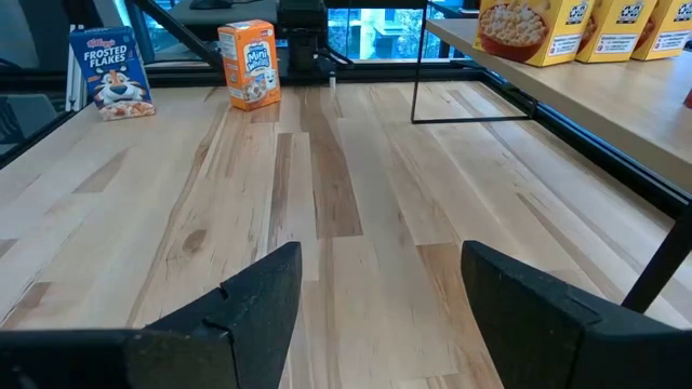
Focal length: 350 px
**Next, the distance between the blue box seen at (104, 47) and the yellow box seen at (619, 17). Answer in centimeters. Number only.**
59.2

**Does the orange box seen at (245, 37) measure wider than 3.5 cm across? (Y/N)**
Y

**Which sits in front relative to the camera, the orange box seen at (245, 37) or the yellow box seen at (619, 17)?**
yellow box

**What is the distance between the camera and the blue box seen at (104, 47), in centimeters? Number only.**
48.0

